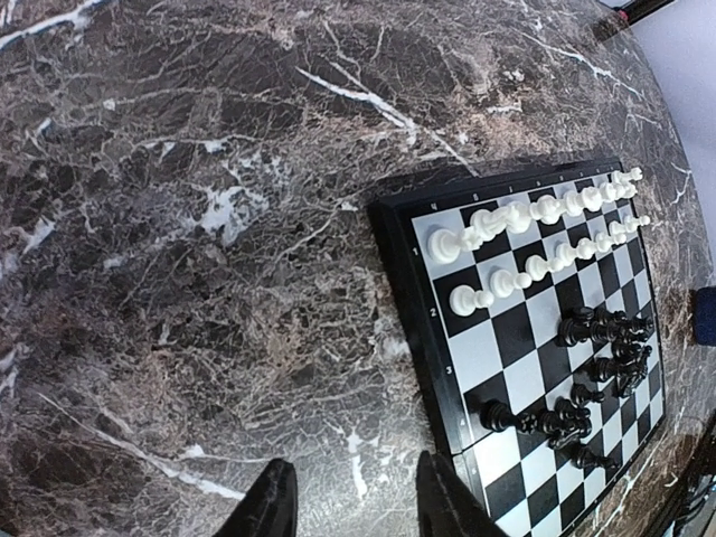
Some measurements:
The range from the camera to the surface at (363, 352) is 191 mm.
The real-world distance between the surface at (363, 352) and the surface at (672, 196) is approximately 499 mm.
Between the surface at (300, 35) and the surface at (672, 196), the one more in the foreground is the surface at (300, 35).
Measured in 3D, the distance from the surface at (87, 450) to the surface at (601, 110) is 506 mm.
Subtracting the depth of the surface at (66, 499) from that of the surface at (601, 110) gives 202 mm.
Comparing the surface at (497, 392) and the surface at (87, 450), the smaller distance from the camera belongs to the surface at (87, 450).
